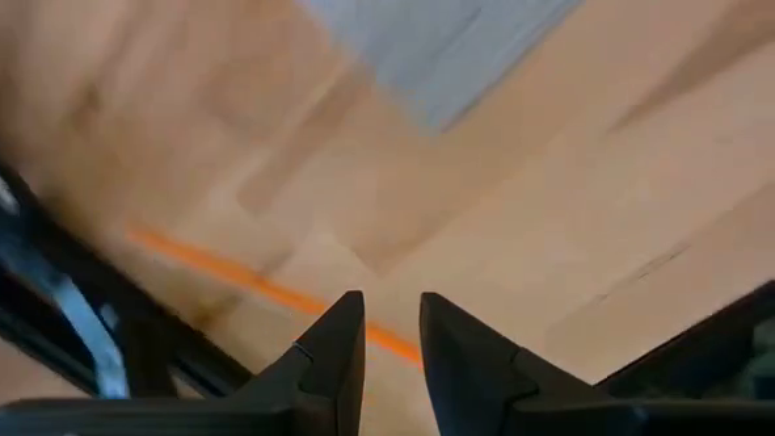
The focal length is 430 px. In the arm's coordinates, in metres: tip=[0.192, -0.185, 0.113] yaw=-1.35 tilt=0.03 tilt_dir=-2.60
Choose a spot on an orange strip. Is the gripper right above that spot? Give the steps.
Orange strip: at (238, 273)
Going straight down, the gripper lands at: (377, 195)
Gap right in the picture ≈ -0.078 m
Gap up in the picture ≈ -0.048 m
Picture right, in the arm's axes = (cos(yaw), sin(yaw)) = (cos(-1.35), sin(-1.35)) = (0.219, -0.976)
Picture up, in the arm's axes = (-sin(yaw), cos(yaw)) = (0.976, 0.219)
Move = gap right × picture right + gap up × picture up = -0.078 × (0.219, -0.976) + (-0.048) × (0.976, 0.219) = (-0.064, 0.066) m
New position = tip + move = (0.192, -0.185) + (-0.064, 0.066) = (0.128, -0.119) m
Length of the move = √((-0.064)² + 0.066²) = 0.092 m
Lined up (within 0.02 m)? 0.092 ≥ 0.02, so no
